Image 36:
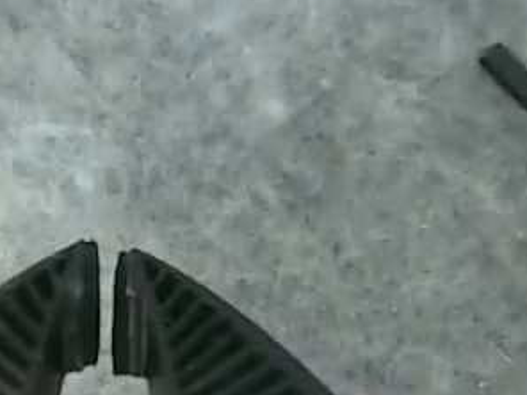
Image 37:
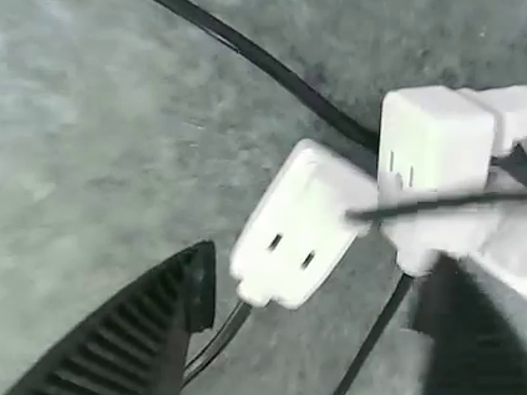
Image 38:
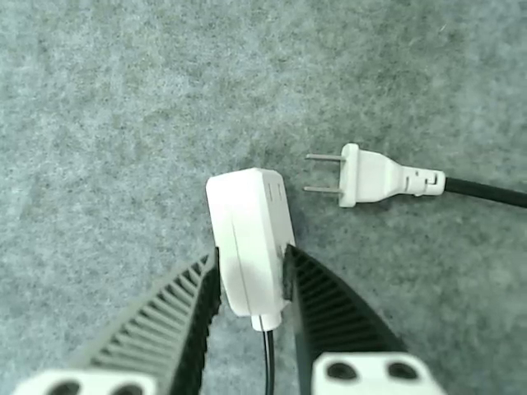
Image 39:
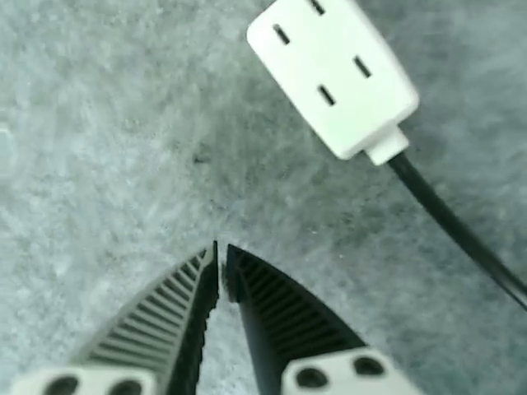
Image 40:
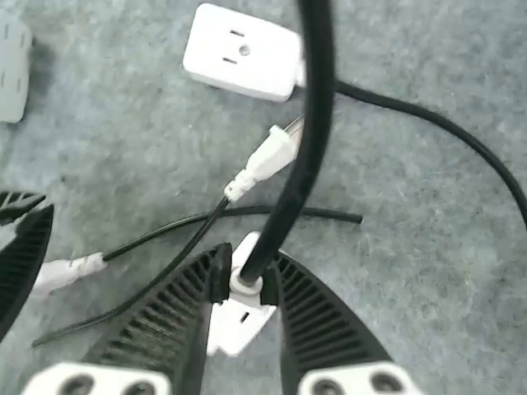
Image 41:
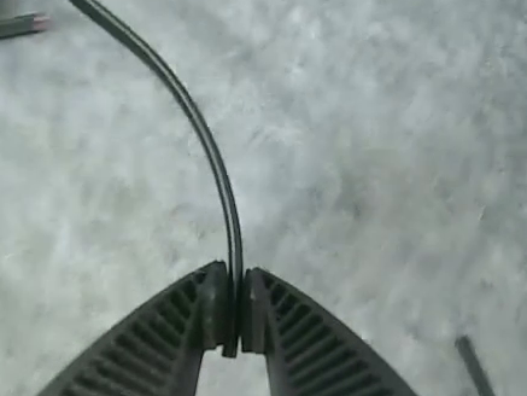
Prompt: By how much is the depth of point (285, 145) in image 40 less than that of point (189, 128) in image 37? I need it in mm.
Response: 25 millimeters

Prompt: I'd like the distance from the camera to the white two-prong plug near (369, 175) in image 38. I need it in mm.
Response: 139 millimeters

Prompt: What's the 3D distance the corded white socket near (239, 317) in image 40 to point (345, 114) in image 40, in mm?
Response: 106 millimeters

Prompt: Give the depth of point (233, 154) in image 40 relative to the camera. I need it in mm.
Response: 182 millimeters

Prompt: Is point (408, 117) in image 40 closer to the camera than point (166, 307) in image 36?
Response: nope

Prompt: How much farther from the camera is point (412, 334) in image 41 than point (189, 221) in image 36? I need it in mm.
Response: 53 millimeters

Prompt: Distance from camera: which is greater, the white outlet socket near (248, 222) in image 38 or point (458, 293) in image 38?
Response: point (458, 293) in image 38

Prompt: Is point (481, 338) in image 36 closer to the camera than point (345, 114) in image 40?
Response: yep

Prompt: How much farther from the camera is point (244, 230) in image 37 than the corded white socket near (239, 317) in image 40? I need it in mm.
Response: 34 millimeters

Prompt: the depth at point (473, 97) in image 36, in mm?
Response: 145 millimeters

